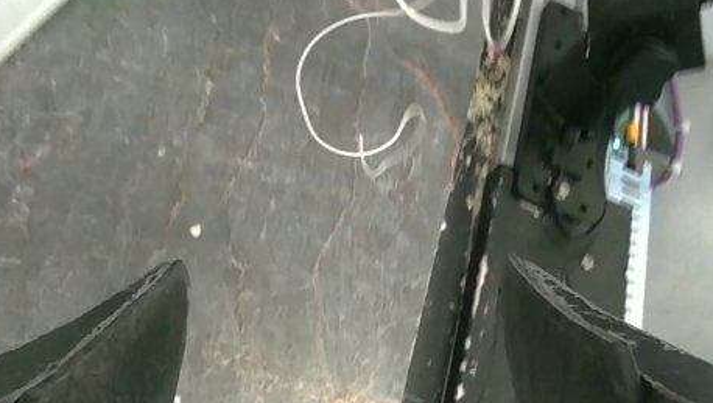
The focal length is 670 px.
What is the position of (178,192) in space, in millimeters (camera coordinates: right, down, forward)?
(-109, -6, 408)

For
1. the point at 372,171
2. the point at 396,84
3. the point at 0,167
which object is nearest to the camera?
the point at 0,167

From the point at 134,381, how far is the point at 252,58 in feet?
1.238

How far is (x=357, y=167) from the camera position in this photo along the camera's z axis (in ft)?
1.497

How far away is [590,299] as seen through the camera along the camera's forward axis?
1.537 ft

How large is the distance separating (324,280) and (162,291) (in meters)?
0.292

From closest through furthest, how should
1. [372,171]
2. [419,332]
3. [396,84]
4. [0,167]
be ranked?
[0,167], [419,332], [372,171], [396,84]

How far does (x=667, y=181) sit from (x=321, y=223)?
0.969 ft

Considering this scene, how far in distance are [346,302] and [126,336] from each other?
313mm

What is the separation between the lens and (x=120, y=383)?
0.341 feet

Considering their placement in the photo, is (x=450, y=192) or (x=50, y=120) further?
(x=450, y=192)

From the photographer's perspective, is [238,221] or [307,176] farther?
[307,176]

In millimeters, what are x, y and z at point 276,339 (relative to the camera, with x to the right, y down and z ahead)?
(-47, 81, 393)

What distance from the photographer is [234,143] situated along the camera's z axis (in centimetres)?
43.3

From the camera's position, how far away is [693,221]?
53.2cm

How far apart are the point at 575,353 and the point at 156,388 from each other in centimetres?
7.4

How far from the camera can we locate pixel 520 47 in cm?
55.1

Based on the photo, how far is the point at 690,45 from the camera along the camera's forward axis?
0.411 metres

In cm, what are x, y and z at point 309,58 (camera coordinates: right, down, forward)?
(-3.4, -10.2, 47.9)

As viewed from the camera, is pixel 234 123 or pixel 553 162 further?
pixel 553 162

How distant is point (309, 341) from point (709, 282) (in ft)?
1.046

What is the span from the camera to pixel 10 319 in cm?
35.1

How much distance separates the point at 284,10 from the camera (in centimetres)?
48.9
